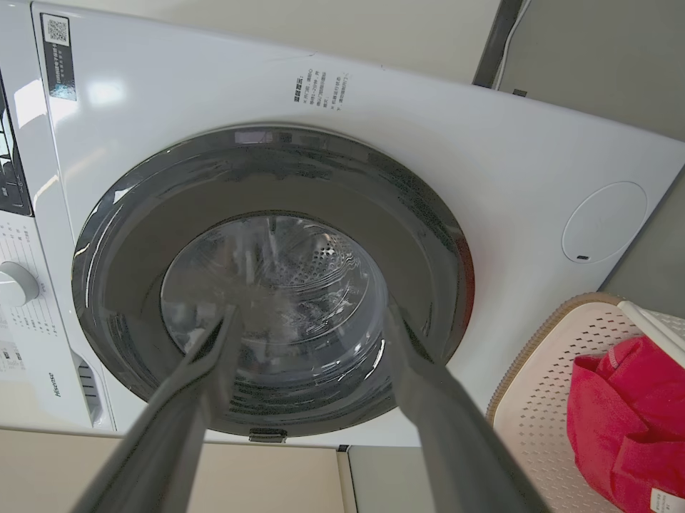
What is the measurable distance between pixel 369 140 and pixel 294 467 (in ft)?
3.793

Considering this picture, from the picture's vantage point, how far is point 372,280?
412 mm

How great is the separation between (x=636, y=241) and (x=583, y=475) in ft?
0.930

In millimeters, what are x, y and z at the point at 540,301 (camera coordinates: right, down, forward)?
(238, 55, 439)

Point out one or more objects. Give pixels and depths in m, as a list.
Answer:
- basket [538, 398]: 0.457 m

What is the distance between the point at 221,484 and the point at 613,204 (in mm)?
1204

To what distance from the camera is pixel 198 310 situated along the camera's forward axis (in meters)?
0.423

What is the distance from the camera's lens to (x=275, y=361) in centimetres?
49.7

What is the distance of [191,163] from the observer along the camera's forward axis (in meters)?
0.294

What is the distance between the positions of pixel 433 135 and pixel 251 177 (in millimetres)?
171

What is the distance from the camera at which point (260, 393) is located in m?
0.508

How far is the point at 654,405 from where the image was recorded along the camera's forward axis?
0.363 m

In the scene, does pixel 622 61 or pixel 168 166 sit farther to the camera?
pixel 622 61

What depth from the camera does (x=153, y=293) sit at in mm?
371

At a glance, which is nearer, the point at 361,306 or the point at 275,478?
the point at 361,306

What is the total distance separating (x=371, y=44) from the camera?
0.613 metres

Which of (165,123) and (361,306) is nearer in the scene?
(165,123)

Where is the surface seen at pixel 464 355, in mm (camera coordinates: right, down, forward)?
(163, 134, 480)
